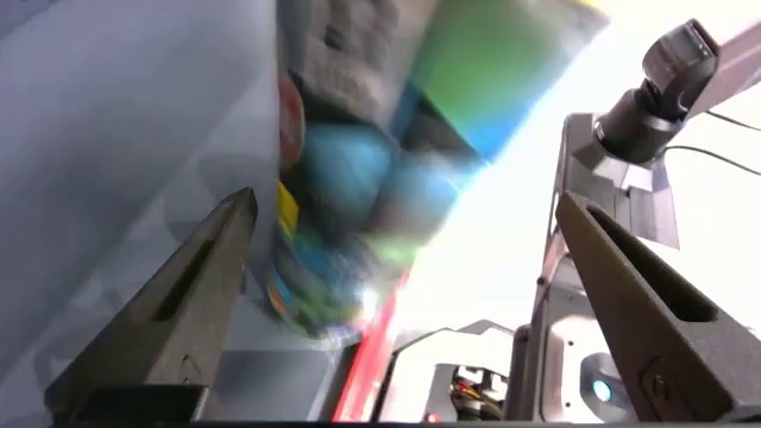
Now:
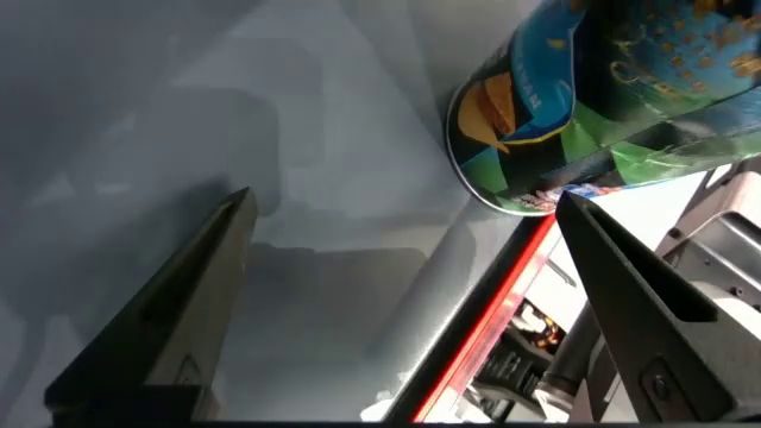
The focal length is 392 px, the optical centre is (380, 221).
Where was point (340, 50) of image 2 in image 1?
[185, 221]
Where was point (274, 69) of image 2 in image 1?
[137, 249]
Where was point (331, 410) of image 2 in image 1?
out of view
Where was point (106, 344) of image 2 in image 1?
on the gripper
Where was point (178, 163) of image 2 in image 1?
[71, 336]
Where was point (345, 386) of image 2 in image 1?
out of view
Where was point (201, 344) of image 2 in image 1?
on the gripper
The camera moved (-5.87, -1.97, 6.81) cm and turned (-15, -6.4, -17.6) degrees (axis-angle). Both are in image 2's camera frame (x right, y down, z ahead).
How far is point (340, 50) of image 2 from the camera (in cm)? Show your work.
Same point in image 1: (185, 221)
Lens distortion: small
Without the rotation = (185, 221) rotated by (15, 6.4, 17.6) degrees = (253, 66)
Parallax in x = 253 - 340 = -87 px
Pixels from centre = 253 - 380 = -127 px
Depth = (focal length × move right - pixels from centre × move ahead) / parallax = (392 × (-5.87) - (-127) × 6.81) / (-87) = (-2301.04 - (-864.87)) / (-87) = -1436.17 / (-87) = 16.5 cm
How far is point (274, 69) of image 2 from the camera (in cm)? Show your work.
Same point in image 1: (137, 249)
Lens distortion: small
Without the rotation = (137, 249) rotated by (15, 6.4, 17.6) degrees = (204, 81)
Parallax in x = 204 - 274 = -70 px
Pixels from centre = 204 - 380 = -176 px
Depth = (focal length × move right - pixels from centre × move ahead) / parallax = (392 × (-5.87) - (-176) × 6.81) / (-70) = (-2301.04 - (-1198.56)) / (-70) = -1102.48 / (-70) = 15.7 cm
